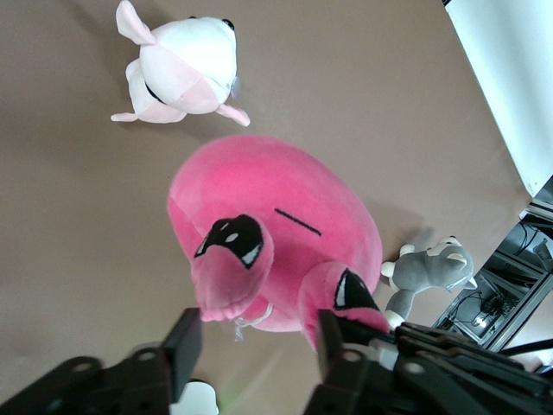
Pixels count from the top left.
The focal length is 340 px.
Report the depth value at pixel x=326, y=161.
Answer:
65.7 centimeters
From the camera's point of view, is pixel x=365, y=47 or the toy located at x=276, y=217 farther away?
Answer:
pixel x=365, y=47
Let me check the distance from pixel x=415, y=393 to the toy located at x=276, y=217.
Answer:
16.1 centimeters
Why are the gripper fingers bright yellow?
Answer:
They aren't yellow; they're black.
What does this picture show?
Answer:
It shows a black gripper next to a large pink plush toy, with two smaller plush toys nearby on a tan surface.
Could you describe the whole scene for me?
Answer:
Three plush toys lie on a plain tan surface: a big pink one in the middle, a white and pale pink one at the upper left, and a small grey and white one to the right. Black gripper fingers reach in from the bottom edge. A white panel and some metal framing show along the right side.
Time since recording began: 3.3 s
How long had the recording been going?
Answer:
The recording had been going for 3.3 s.
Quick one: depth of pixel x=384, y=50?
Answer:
61.7 centimeters
